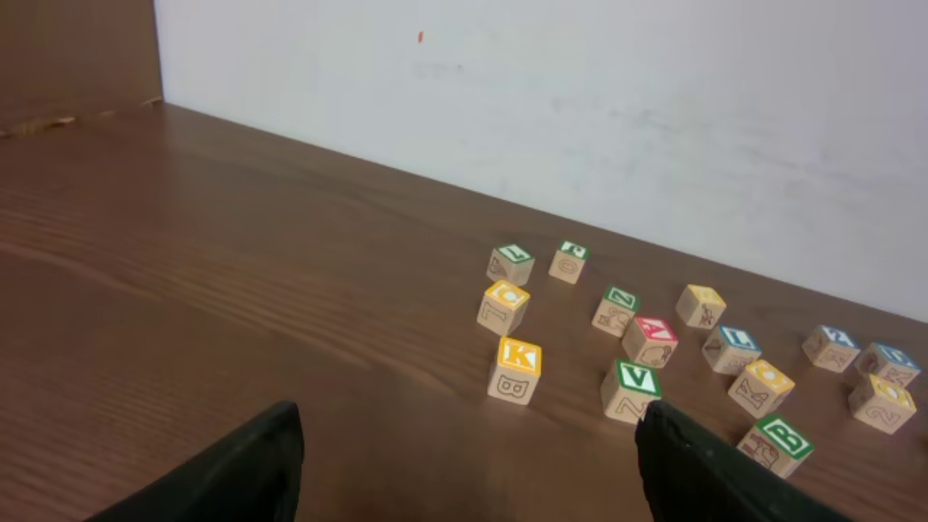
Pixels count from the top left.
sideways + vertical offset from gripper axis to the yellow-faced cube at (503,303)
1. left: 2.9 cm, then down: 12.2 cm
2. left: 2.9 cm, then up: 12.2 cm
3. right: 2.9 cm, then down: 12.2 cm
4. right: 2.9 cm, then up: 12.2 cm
3
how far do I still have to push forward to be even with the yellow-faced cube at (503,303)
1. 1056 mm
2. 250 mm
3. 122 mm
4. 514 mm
2
